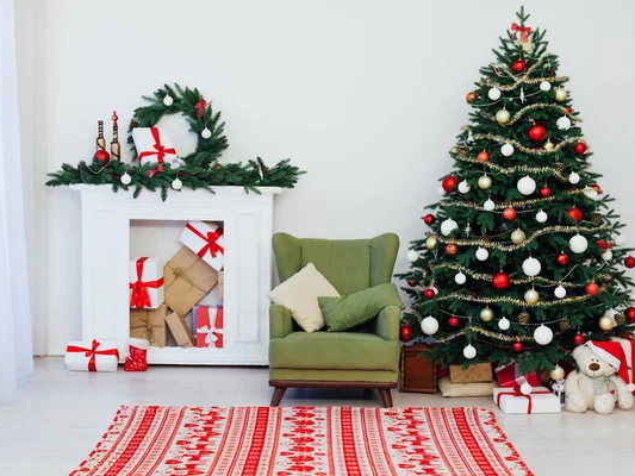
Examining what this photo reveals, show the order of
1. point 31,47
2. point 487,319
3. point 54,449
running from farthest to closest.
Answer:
1. point 31,47
2. point 487,319
3. point 54,449

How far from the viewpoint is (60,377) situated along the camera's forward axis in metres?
5.12

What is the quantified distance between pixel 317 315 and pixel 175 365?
1267mm

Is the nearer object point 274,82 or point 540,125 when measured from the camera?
point 540,125

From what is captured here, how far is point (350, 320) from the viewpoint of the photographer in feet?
15.2

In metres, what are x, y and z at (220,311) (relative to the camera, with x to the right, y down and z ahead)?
(-0.64, 0.49, 5.57)

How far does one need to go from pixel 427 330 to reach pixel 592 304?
962 mm

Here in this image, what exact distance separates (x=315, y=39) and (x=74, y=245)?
2.16 metres

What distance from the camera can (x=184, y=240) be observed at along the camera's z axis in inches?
219

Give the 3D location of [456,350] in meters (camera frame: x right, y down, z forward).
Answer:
(0.80, 0.65, 4.79)

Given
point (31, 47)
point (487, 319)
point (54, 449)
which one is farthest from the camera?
point (31, 47)

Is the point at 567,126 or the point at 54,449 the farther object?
the point at 567,126

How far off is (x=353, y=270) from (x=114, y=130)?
1838 mm

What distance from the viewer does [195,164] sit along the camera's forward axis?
17.6ft

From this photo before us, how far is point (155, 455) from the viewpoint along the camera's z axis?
145 inches

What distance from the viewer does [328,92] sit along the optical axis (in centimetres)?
567

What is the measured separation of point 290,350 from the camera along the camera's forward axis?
14.4 feet

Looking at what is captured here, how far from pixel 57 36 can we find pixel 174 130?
3.29ft

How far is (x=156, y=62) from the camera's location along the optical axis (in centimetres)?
563

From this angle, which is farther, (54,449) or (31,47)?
(31,47)

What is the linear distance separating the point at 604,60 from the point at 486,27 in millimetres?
854

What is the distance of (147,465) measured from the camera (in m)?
3.55

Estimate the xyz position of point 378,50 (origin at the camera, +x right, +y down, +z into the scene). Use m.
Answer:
(0.41, -1.27, 5.65)
